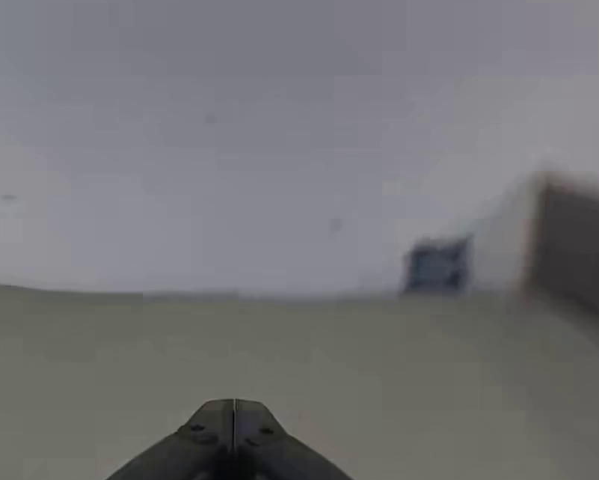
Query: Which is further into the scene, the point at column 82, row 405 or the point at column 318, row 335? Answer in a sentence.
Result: It would be the point at column 318, row 335.
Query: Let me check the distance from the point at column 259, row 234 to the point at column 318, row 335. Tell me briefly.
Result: About 32.6 cm, straight-line.
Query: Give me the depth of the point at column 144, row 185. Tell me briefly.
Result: Around 108.4 cm.
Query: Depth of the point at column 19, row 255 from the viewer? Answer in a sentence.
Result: The camera is 108.0 cm from the point at column 19, row 255.
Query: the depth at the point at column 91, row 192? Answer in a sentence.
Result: It's 107.2 cm away.
